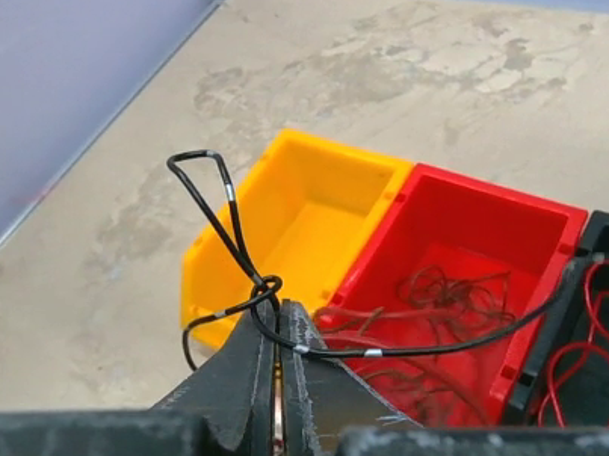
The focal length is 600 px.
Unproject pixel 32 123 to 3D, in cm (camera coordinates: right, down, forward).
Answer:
(-31.6, -12.2, 67.9)

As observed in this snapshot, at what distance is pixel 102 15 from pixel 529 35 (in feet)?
1.603

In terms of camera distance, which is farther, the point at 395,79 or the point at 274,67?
the point at 274,67

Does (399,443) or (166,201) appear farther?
(166,201)

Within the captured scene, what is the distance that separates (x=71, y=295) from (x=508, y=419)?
40.4cm

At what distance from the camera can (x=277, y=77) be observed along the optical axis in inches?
26.16

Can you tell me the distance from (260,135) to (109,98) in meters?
0.262

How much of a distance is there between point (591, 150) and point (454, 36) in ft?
0.668

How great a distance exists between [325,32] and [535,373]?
490mm

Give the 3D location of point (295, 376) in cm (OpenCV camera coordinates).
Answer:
(-0.1, 2.4, 9.3)

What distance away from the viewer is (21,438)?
3.2cm

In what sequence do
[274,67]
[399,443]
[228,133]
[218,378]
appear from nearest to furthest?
[399,443] → [218,378] → [228,133] → [274,67]

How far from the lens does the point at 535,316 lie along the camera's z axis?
336mm

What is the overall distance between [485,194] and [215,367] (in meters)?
0.340

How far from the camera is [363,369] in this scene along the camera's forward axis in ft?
1.409

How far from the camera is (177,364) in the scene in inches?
18.77

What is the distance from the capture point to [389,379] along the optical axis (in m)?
0.421

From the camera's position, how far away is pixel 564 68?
56.1cm

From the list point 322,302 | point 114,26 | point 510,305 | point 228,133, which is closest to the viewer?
point 322,302

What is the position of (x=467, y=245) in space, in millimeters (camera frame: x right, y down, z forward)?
(125, 14, 460)

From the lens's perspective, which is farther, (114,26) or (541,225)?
(114,26)

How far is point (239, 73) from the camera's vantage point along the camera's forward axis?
0.689m

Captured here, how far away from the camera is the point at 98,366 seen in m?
0.495
